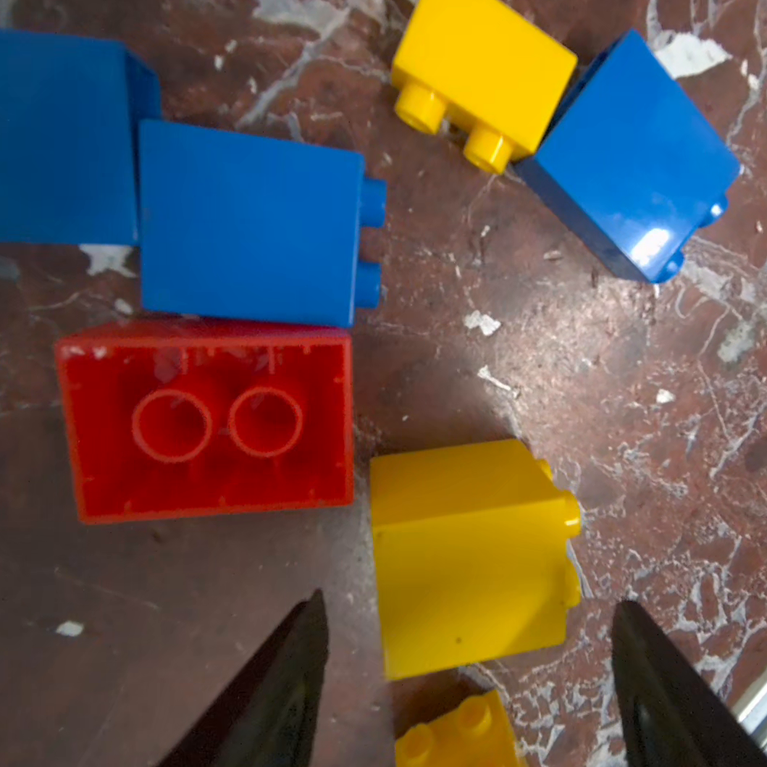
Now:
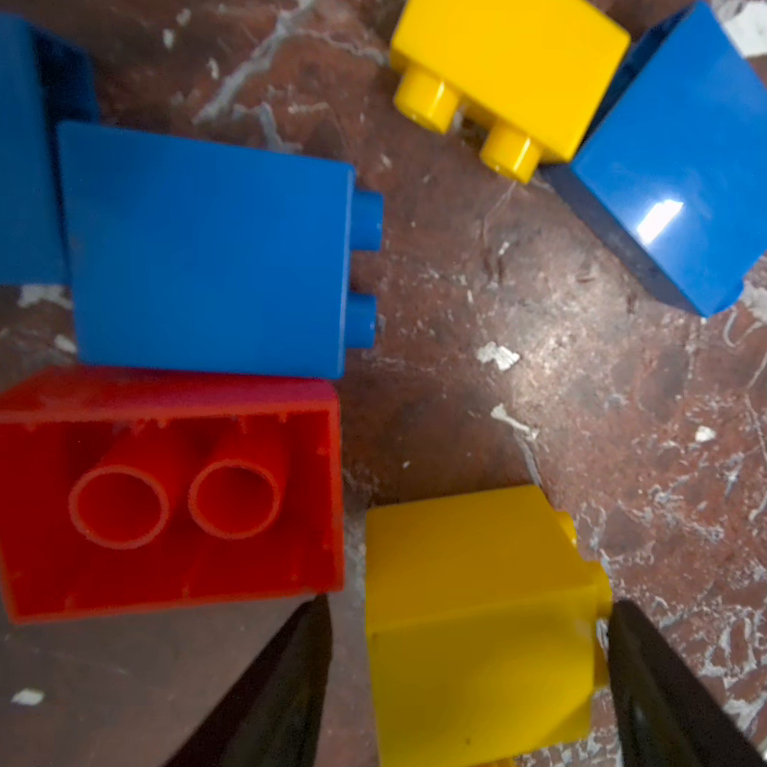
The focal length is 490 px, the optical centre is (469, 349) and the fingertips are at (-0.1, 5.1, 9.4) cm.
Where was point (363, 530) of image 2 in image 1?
[367, 473]
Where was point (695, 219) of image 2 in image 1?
[640, 202]
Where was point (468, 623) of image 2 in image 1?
[459, 528]
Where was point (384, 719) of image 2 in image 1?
[387, 616]
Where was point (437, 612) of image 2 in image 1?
[434, 518]
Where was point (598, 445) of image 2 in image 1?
[571, 404]
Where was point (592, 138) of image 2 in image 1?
[551, 135]
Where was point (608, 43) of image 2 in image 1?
[561, 62]
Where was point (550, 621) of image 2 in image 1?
[528, 534]
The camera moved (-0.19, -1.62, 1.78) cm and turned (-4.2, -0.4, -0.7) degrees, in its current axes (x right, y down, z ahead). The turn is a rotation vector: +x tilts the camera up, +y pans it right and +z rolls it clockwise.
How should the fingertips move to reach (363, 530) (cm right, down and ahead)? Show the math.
Same point in image 1: (367, 473)
Lens distortion: small
With the camera's turn undone = (367, 473) rotated by (4.2, 0.4, 0.7) degrees = (371, 434)
Shift in y = 434 − 530 = -96 px
Pixels from centre = 434 − 349 = 85 px
Depth = (focal length × move down − pixels from centre × move ahead) ÷ shift = (490 × (-1.62) − 85 × 1.78) ÷ (-96) = (-793.8 − 151.3) ÷ (-96) = -945.1 ÷ (-96) = 9.8 cm
Right of the camera ≈ -2.1 cm
Down from the camera ≈ 3.4 cm
From the fingertips = (right, down, depth) − fingertips = (-2.1, 3.4, 9.8) − (-0.1, 5.1, 9.4) = (-2.0, -1.7, 0.4) cm
Between the fingers? maybe
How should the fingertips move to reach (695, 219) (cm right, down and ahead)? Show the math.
Same point in image 1: (640, 202)
Lens distortion: small
With the camera's turn undone = (640, 202) rotated by (4.2, 0.4, 0.7) degrees = (650, 164)
Shift in y = 164 − 219 = -55 px
Pixels from centre = 164 − 349 = -185 px
Depth = (focal length × move down − pixels from centre × move ahead) ÷ shift = (490 × (-1.62) − (-185) × 1.78) ÷ (-55) = (-793.8 − (-329.3)) ÷ (-55) = -464.5 ÷ (-55) = 8.4 cm
Right of the camera = (x − centre x) × depth ÷ focal length = (695 − 469) × 8.4 ÷ 490 = 3.9 cm
Down from the camera = (y − centre y) × depth ÷ focal length = (219 − 349) × 8.4 ÷ 490 = -2.2 cm
From the fingertips = (right, down, depth) − fingertips = (3.9, -2.2, 8.4) − (-0.1, 5.1, 9.4) = (4.0, -7.3, -1.0) cm
Between the fingers? no
